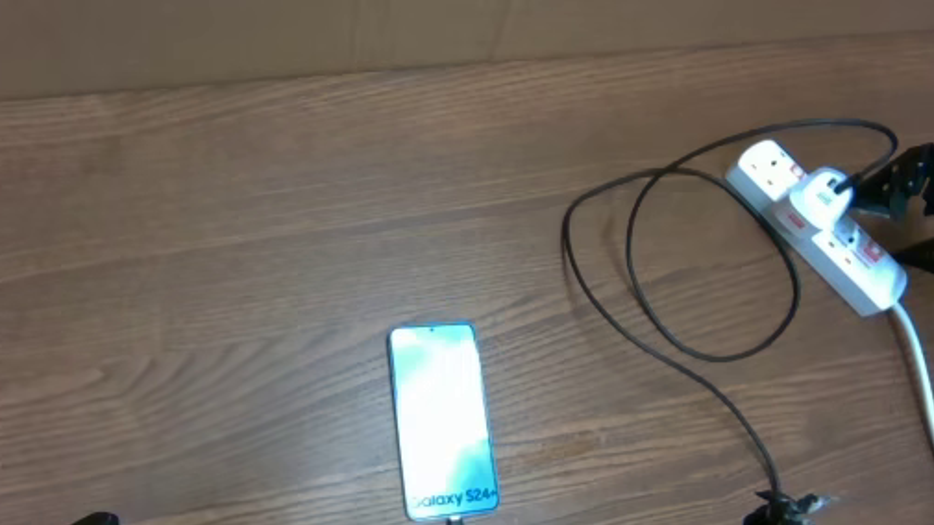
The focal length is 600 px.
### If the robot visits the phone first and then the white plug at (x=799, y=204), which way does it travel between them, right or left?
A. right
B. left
A.

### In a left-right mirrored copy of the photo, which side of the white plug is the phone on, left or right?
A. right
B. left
A.

